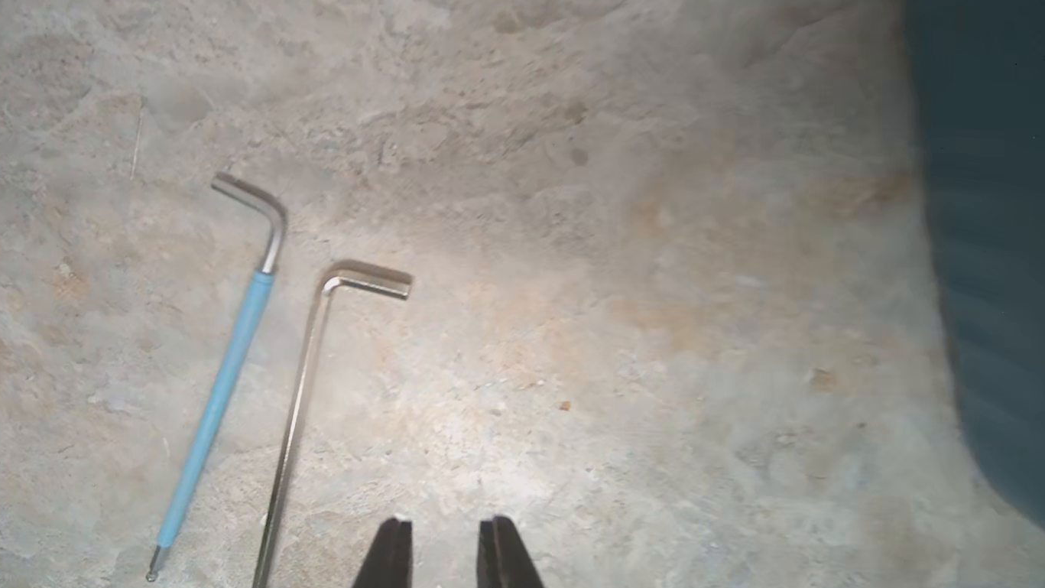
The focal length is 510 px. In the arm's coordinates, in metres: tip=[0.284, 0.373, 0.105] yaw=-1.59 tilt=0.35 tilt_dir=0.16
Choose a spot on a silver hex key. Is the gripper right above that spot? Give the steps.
Silver hex key: pixel (301, 414)
Spot straight below the gripper: (468, 361)
Gap right in the picture ~ -0.060 m
Gap up in the picture ~ -0.019 m
Picture right, in the arm's axes = (cos(yaw), sin(yaw)) = (cos(-1.59), sin(-1.59)) = (-0.019, -1.000)
Picture up, in the arm's axes = (-sin(yaw), cos(yaw)) = (1.000, -0.019)
Move = gap right * picture right + gap up * picture up = -0.060 * (-0.019, -1.000) + (-0.019) * (1.000, -0.019) = (-0.018, 0.060) m
New position = tip + move = (0.284, 0.373) + (-0.018, 0.060) = (0.266, 0.433) m
Length of the move = sqrt((-0.018)**2 + 0.060**2) = 0.063 m
Lined up (within 0.02 m)? 0.063 >= 0.02, so no
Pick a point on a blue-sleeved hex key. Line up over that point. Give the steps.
Blue-sleeved hex key: pixel (224, 389)
Spot straight below the gripper: (468, 361)
Gap right in the picture ~ -0.088 m
Gap up in the picture ~ -0.011 m
Picture right, in the arm's axes = (cos(yaw), sin(yaw)) = (cos(-1.59), sin(-1.59)) = (-0.019, -1.000)
Picture up, in the arm's axes = (-sin(yaw), cos(yaw)) = (1.000, -0.019)
Move = gap right * picture right + gap up * picture up = -0.088 * (-0.019, -1.000) + (-0.011) * (1.000, -0.019) = (-0.009, 0.088) m
New position = tip + move = (0.284, 0.373) + (-0.009, 0.088) = (0.275, 0.461) m
Length of the move = sqrt((-0.009)**2 + 0.088**2) = 0.088 m
Already lined up (within 0.02 m)? 0.088 >= 0.02, so no
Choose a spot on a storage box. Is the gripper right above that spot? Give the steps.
Storage box: pixel (1035, 159)
Spot straight below the gripper: (468, 361)
Gap right in the picture ~ 0.133 m
Gap up in the picture ~ 0.066 m
Picture right, in the arm's axes = (cos(yaw), sin(yaw)) = (cos(-1.59), sin(-1.59)) = (-0.019, -1.000)
Picture up, in the arm's axes = (-sin(yaw), cos(yaw)) = (1.000, -0.019)
Move = gap right * picture right + gap up * picture up = 0.133 * (-0.019, -1.000) + 0.066 * (1.000, -0.019) = (0.063, -0.134) m
New position = tip + move = (0.284, 0.373) + (0.063, -0.134) = (0.347, 0.239) m
Length of the move = sqrt(0.063**2 + (-0.134)**2) = 0.148 m
Lined up (within 0.02 m)? 0.148 >= 0.02, so no
